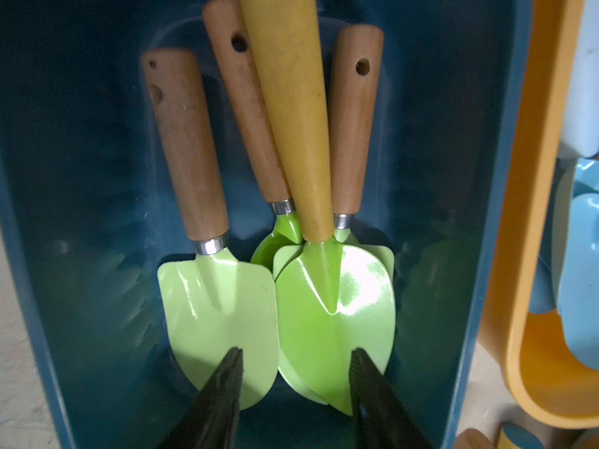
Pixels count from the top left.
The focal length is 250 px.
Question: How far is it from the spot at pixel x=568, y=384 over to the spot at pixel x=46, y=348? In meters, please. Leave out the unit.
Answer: 0.234

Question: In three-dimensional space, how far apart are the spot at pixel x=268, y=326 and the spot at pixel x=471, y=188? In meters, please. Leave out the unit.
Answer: 0.116

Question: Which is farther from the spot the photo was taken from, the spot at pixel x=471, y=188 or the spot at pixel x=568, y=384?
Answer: spot at pixel x=568, y=384

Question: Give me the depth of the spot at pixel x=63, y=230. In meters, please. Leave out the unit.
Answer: 0.093

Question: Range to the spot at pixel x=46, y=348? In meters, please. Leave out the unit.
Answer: 0.088

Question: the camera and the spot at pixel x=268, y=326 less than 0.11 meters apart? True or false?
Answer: false

